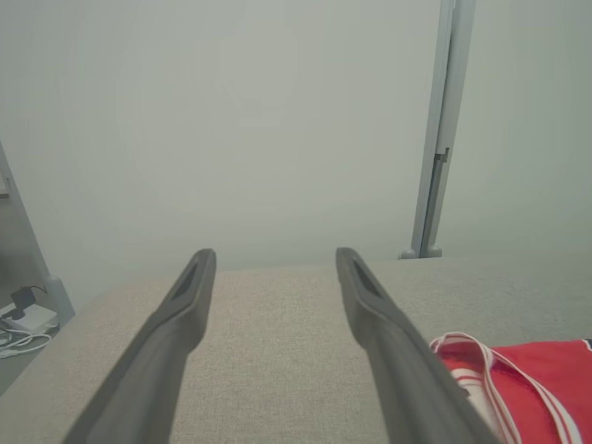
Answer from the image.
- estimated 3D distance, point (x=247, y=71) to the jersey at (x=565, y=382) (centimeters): 69
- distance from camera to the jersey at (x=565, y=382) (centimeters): 24
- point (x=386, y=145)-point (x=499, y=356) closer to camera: point (x=499, y=356)
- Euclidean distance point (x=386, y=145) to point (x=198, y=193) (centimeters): 46
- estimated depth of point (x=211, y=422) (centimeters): 25
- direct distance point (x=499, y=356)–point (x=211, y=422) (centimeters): 26
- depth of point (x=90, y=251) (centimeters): 74
